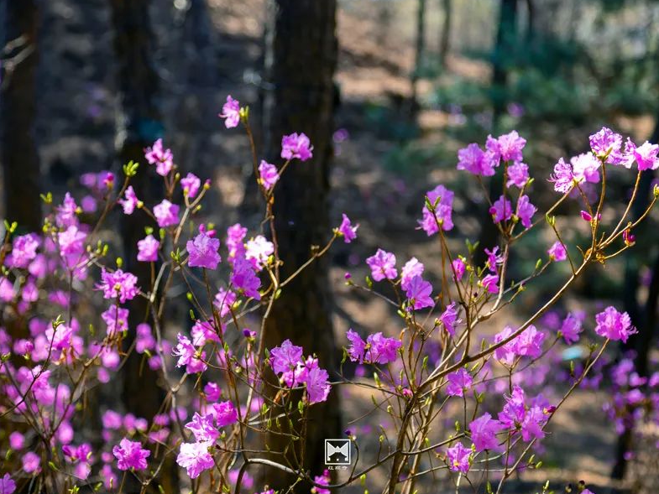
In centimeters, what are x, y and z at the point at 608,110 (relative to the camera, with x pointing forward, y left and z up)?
(945, -330, 162)

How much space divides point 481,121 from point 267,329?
33.3ft

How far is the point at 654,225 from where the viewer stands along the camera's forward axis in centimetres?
1235

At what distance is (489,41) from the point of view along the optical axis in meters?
52.0

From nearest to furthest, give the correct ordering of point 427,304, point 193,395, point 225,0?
point 427,304, point 193,395, point 225,0

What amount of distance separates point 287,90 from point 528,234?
25.0 ft

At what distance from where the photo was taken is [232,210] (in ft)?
47.9

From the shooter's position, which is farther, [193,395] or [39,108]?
[39,108]

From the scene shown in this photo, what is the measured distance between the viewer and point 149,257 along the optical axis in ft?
9.29

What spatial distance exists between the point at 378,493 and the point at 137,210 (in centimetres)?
385

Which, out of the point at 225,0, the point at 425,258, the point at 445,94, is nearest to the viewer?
the point at 445,94

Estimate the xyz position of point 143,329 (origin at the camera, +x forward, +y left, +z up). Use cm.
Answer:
(483, 112, -50)

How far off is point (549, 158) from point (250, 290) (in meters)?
9.98

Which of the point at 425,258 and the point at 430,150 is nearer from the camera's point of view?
the point at 430,150

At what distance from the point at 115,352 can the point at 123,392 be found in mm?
292

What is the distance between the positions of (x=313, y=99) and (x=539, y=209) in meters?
13.0

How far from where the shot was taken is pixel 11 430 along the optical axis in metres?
5.52

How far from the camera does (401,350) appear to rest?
212cm

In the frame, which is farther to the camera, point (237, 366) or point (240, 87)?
point (240, 87)

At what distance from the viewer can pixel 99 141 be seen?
57.7ft

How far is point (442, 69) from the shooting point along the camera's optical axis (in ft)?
42.8

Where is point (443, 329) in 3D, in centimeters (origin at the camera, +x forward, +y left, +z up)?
(229, -33, -24)

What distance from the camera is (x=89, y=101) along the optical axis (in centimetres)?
1930
